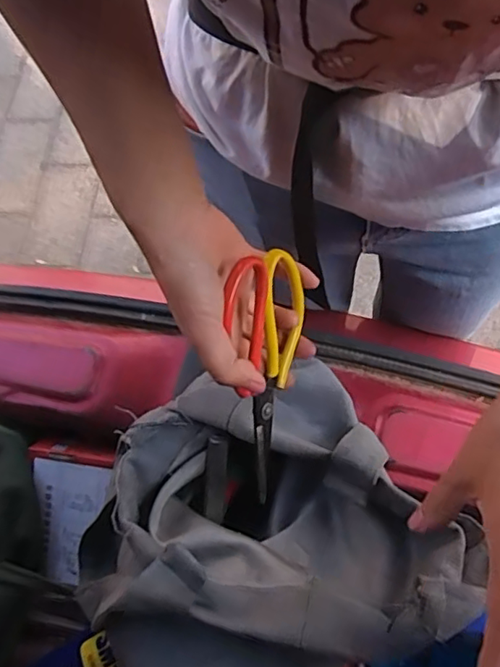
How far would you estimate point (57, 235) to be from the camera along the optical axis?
4.635 feet

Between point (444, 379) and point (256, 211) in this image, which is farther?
point (444, 379)

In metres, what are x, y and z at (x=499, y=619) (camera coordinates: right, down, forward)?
(0.117, 0.134, 0.262)

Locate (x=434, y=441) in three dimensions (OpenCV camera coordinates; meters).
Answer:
(0.176, 0.103, 0.539)

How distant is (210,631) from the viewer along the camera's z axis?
0.401m

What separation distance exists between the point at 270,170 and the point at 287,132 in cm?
2.8

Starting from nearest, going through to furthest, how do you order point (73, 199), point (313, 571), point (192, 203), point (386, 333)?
point (192, 203), point (313, 571), point (386, 333), point (73, 199)

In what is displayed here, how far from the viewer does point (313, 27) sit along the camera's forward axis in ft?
0.748

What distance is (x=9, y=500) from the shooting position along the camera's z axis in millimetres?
580

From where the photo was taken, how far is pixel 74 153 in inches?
57.85

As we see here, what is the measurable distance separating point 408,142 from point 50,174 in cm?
132.7

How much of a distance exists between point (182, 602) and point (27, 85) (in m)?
1.571

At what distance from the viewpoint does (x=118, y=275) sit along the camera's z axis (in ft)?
4.300

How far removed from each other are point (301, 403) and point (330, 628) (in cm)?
16.4

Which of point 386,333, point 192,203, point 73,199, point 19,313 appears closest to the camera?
point 192,203

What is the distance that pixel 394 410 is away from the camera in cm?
55.6

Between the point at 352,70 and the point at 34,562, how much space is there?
1.791 ft

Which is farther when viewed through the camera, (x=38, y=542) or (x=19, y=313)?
(x=19, y=313)

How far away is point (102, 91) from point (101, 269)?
1041 mm

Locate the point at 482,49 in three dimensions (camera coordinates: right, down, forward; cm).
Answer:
(9.2, -11.2, 22.3)

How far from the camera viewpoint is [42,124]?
151.5 centimetres

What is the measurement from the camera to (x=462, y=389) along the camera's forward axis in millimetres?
571
